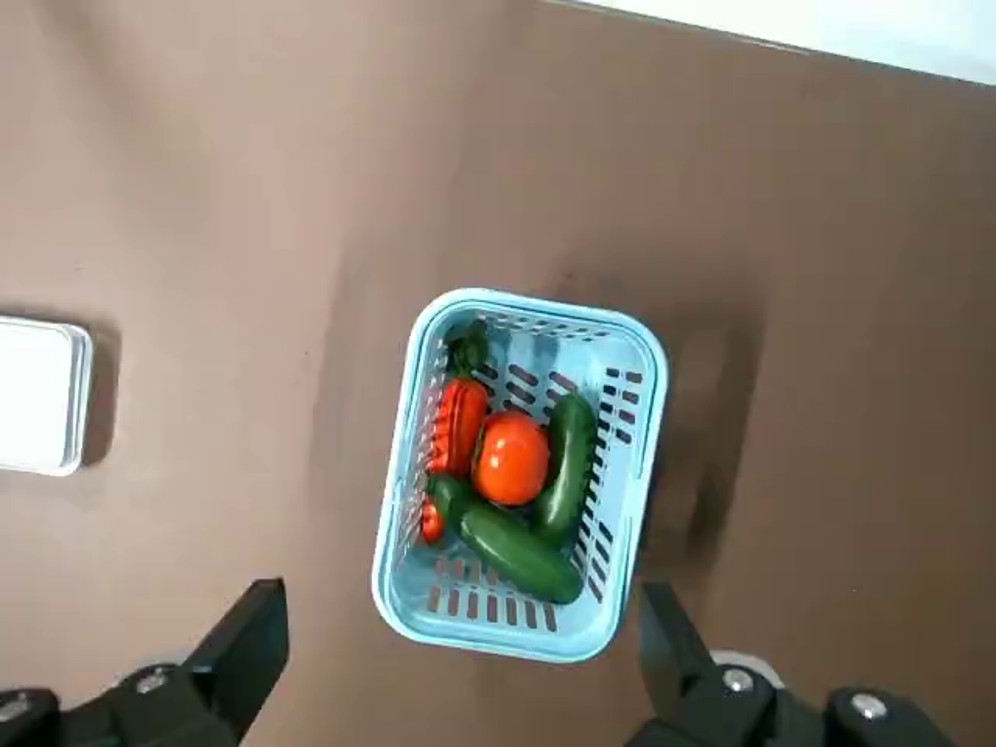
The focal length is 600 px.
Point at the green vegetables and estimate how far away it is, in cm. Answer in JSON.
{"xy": [514, 545], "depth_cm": 53.2}
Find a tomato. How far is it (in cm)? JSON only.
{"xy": [511, 458], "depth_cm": 53.4}
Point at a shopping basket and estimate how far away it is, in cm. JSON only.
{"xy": [624, 469], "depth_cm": 49.1}
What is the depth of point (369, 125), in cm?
58.8
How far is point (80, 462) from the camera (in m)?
0.595
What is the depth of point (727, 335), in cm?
60.8
